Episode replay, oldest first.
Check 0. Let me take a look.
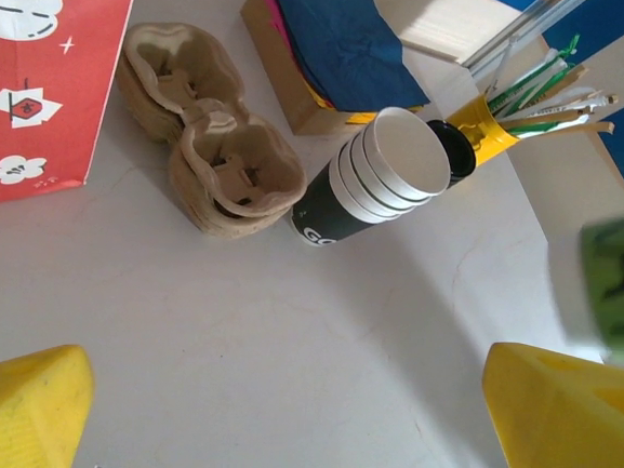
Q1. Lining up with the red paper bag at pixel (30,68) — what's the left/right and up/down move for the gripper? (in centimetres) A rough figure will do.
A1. left 13 centimetres / up 4 centimetres

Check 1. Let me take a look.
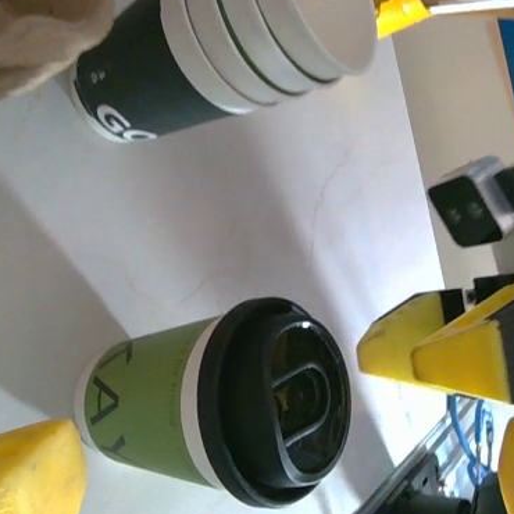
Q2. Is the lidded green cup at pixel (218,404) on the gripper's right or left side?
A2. left

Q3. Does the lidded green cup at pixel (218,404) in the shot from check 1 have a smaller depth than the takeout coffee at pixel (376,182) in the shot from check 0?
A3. yes

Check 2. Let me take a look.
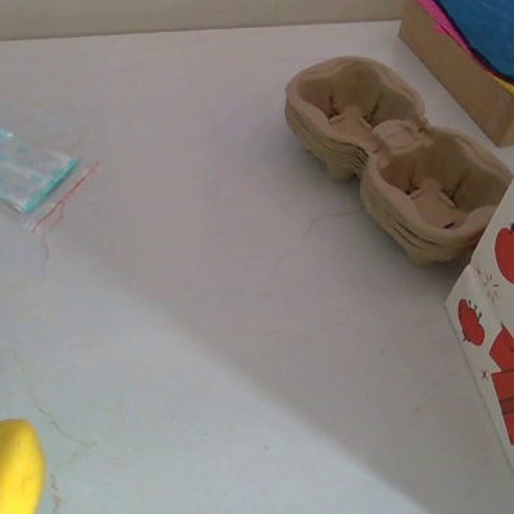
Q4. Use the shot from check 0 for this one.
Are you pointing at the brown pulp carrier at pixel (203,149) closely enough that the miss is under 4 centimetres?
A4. no

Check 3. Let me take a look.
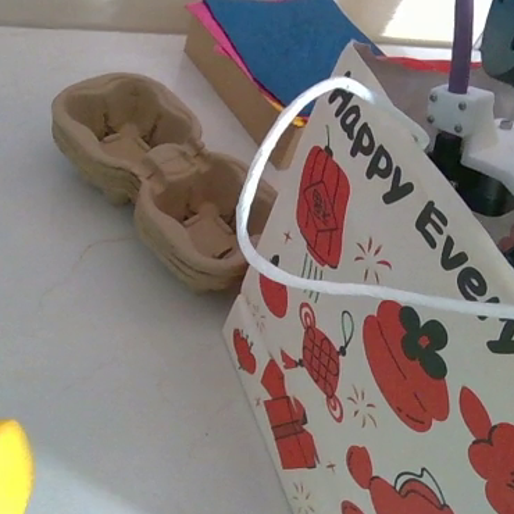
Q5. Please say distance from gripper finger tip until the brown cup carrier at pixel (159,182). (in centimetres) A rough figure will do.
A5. about 35 centimetres

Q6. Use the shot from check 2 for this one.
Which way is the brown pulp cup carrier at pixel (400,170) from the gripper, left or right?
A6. right

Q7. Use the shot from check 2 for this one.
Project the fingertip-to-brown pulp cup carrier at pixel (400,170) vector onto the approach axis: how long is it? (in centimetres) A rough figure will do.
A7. about 35 centimetres

